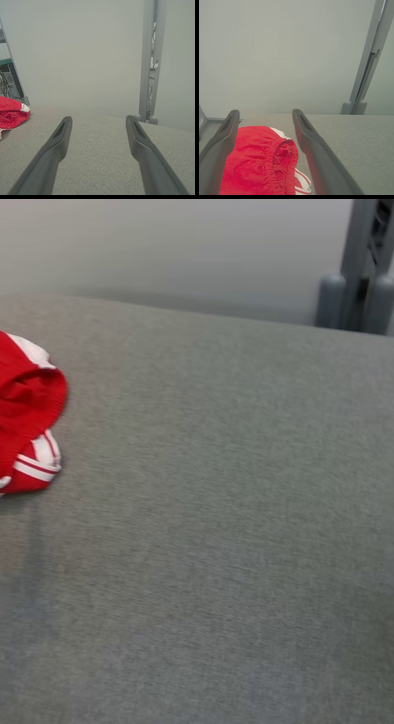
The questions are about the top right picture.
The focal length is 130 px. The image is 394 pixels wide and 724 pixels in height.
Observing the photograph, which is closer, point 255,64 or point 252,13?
point 252,13

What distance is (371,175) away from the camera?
0.31 metres

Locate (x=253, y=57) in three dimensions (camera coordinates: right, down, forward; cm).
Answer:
(-20.4, -19.3, 62.6)

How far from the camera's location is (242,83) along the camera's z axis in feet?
2.31

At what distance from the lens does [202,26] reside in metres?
0.54

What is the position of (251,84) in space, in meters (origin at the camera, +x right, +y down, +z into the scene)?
(-0.248, -0.070, 0.711)

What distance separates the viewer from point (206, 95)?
761mm

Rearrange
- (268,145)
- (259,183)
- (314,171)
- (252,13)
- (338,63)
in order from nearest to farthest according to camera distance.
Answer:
(314,171) < (259,183) < (268,145) < (252,13) < (338,63)

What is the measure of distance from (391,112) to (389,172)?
577 millimetres

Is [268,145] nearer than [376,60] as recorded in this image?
Yes

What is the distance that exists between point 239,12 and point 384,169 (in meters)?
0.69

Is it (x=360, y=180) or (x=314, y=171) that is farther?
(x=360, y=180)

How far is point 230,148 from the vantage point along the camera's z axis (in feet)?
0.25

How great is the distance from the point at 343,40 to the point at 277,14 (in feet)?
0.94

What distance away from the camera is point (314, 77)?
683mm

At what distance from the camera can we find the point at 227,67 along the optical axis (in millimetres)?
652

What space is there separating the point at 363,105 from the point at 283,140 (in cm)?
58.8

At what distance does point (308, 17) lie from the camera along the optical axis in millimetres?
540

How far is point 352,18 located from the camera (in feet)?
1.79

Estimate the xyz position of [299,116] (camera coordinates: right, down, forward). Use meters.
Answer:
(0.002, 0.014, 0.095)

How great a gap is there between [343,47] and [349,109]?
33.1 centimetres

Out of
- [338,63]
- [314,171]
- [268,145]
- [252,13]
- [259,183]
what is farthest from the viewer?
[338,63]

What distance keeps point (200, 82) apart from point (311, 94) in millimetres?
651
